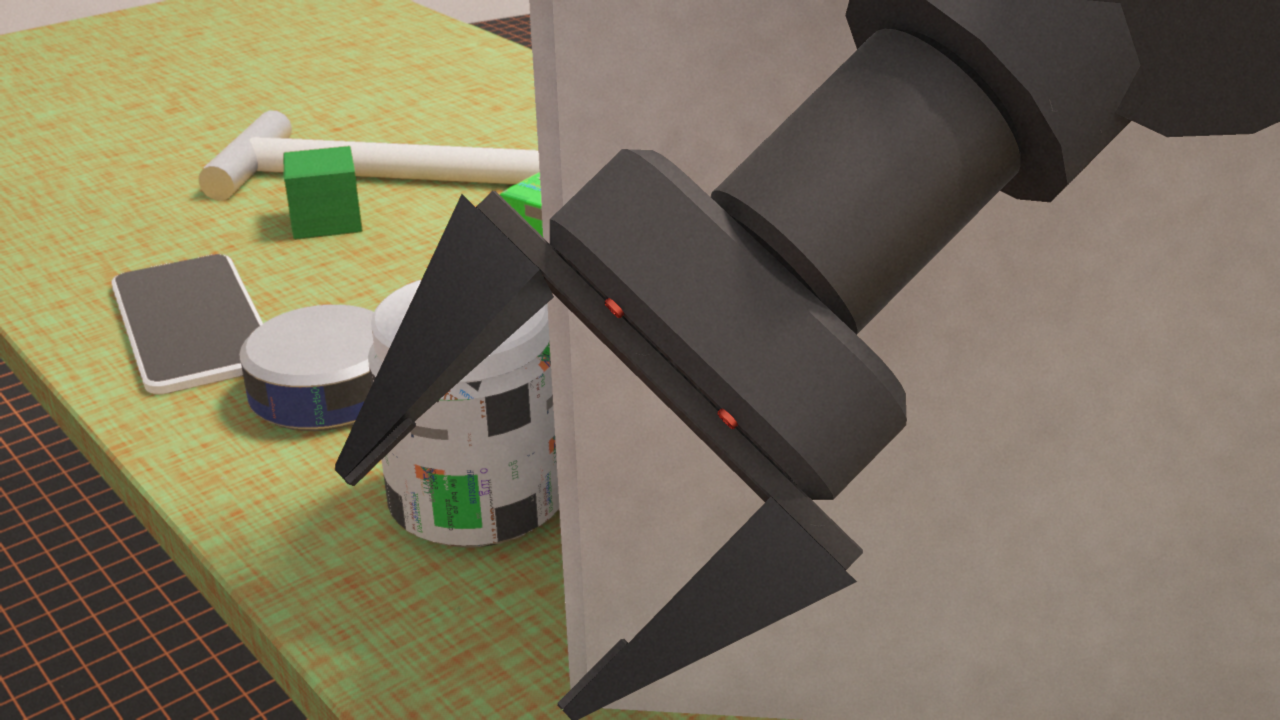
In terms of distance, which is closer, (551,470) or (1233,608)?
(1233,608)

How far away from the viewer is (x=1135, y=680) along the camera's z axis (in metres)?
0.539

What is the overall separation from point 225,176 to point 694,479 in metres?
0.611

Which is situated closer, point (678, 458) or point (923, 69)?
point (923, 69)

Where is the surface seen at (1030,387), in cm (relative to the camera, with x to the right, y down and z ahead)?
(13.2, 0.9, 47.9)

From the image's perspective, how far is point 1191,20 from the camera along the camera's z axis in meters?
0.295

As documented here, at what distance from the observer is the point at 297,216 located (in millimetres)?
949

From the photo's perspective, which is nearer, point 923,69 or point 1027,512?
point 923,69

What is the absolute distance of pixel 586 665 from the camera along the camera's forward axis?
1.862 ft

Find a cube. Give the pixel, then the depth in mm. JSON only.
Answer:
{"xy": [322, 192], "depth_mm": 945}

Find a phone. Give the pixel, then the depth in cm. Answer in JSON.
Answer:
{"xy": [186, 321], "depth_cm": 84.5}

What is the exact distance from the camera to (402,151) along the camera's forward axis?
1.027 meters

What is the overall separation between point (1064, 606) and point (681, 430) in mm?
159

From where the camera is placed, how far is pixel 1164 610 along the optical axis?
52.1 cm

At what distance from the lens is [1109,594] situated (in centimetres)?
51.9

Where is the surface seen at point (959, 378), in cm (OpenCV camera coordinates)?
(10.8, 0.6, 47.9)

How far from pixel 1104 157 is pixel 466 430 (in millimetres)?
305

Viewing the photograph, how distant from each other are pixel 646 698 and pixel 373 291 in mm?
406

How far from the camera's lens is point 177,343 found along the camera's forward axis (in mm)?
822
